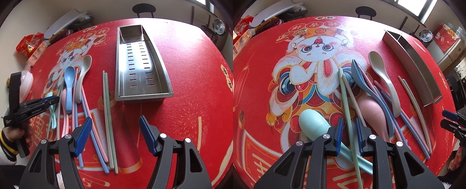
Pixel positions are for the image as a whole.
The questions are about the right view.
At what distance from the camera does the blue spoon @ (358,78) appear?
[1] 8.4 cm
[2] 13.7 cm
2
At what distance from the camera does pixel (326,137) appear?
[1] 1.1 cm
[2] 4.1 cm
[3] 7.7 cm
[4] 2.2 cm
3
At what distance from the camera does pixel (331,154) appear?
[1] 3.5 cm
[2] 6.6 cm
2
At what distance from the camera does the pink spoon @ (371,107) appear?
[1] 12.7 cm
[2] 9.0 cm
1
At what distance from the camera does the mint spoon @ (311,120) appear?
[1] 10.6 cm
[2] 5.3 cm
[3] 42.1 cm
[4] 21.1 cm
1
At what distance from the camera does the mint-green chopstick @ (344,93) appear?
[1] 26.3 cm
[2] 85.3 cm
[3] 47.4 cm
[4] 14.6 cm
4
